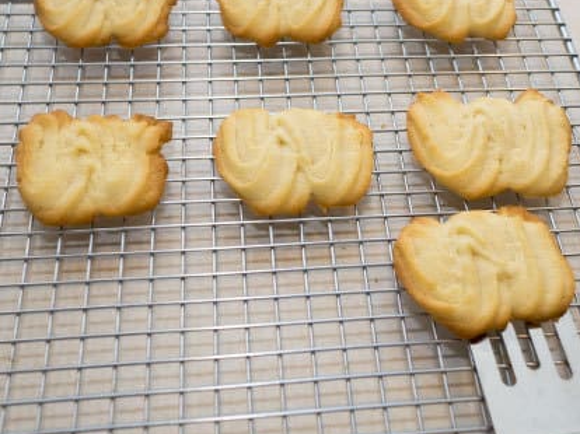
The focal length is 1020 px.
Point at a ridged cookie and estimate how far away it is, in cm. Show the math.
Pixel: (484, 269)
Opposite edges: (394, 259), (573, 280)
Size in pixels = √((573 - 394)² + (280 - 259)²) = 180 px
Real size ≈ 6.0 cm
Depth = focal length · real size / size in pixels = 1020 · 6.0 / 180 = 34.0 cm
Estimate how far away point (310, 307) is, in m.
0.346
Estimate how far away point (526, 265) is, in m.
0.340
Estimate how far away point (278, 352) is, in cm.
33.0
